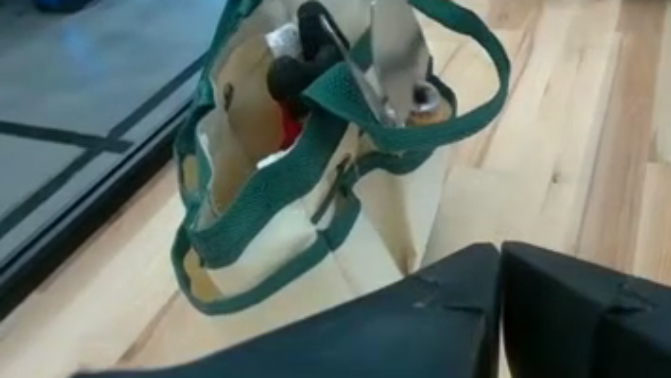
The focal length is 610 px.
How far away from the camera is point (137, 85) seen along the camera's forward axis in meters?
2.70

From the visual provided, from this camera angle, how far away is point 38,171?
2333mm

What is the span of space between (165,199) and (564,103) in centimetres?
31.1

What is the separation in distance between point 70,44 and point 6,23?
638 millimetres

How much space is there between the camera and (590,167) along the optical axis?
396 mm

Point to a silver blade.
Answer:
(395, 59)

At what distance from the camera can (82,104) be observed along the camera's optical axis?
2668 mm

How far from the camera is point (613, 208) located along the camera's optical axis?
36.2 centimetres

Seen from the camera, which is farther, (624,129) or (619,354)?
(624,129)

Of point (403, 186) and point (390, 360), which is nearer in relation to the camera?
point (390, 360)

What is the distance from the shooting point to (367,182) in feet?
0.88

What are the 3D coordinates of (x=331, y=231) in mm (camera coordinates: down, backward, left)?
(17, -256, 1)

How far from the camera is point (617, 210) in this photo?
36.0 centimetres

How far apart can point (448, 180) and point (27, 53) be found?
10.637ft

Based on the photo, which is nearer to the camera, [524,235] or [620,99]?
[524,235]

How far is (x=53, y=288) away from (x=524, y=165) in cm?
31.7

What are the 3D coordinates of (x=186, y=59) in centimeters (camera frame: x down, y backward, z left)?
(-57.5, -283.3, 64.4)

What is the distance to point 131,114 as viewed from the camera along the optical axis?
2530 mm
